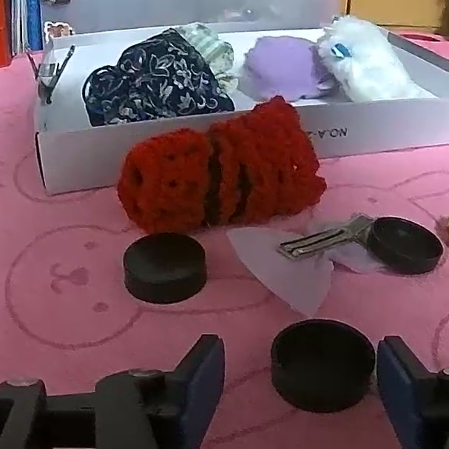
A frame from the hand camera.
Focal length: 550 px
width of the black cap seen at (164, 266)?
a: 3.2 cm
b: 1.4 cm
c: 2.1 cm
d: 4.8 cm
a: 3.2 cm
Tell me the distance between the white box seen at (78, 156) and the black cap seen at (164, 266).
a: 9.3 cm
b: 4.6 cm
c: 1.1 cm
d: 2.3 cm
a: 9.3 cm
